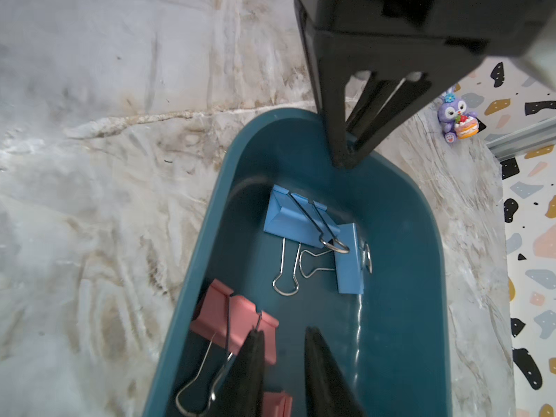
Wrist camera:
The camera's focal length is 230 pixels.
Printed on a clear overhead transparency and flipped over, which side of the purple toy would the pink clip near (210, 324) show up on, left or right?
Right

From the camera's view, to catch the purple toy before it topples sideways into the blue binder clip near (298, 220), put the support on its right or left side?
Left

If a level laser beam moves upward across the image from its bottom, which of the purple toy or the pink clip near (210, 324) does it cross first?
The pink clip

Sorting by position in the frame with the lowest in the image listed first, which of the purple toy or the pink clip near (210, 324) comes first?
The pink clip

